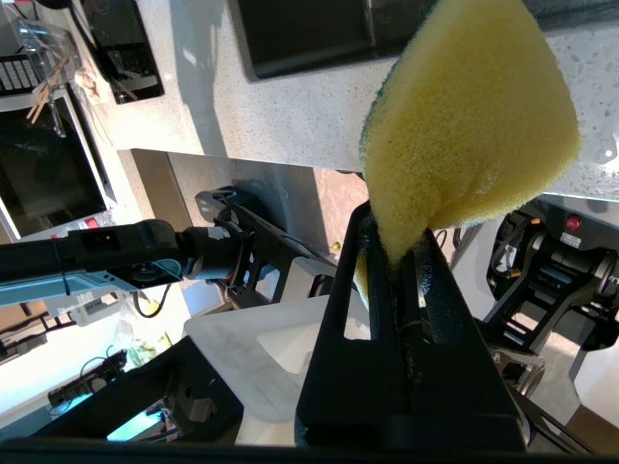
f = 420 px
Operator: Along the optical axis, what's the offset from pixel (x=602, y=420) to pixel (x=9, y=392) (metres)? Answer in a sentence.
Robot: It's 2.088 m farther away.
Operator: Give the depth of pixel (x=90, y=131) relative to the camera. In metres, please. Answer in a sentence.
Robot: That's 1.329 m.
Operator: Could you estimate how far pixel (x=290, y=25) is from the camera (metres)? Tell me briefly.
Robot: 0.543 m.
Operator: Give an estimate of the distance between pixel (x=602, y=420) and pixel (x=290, y=25). In metres, please. Tell me briefly.
Robot: ~1.156 m
